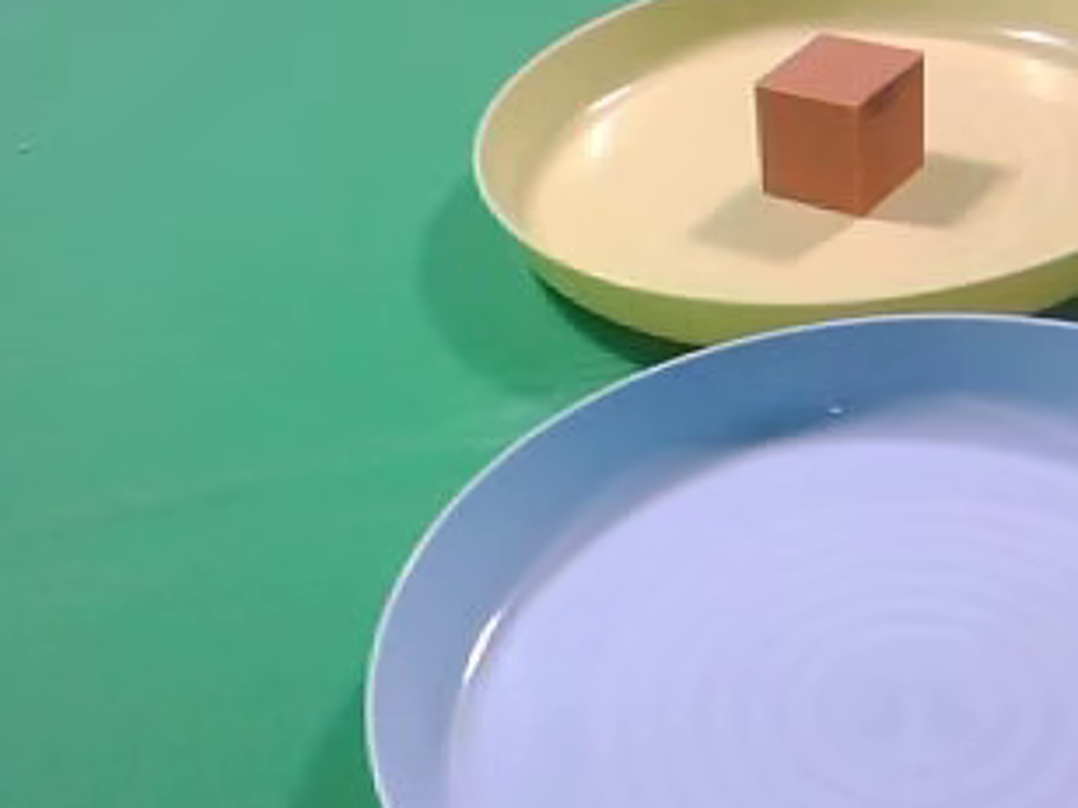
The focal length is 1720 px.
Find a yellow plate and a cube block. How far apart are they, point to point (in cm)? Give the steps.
Yellow plate: at (589, 187), depth ≈ 48.9 cm
Cube block: at (841, 120), depth ≈ 44.3 cm
Gap in the image plane ≈ 6.3 cm
Depth gap = 48.9 − 44.3 = 4.6 cm
Straight-line distance = √(gap in the image plane² + depth gap²) = √(6.3² + 4.6²) = 7.8 cm
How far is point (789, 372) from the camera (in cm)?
37.5
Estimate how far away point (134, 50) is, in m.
0.622
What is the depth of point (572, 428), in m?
0.362
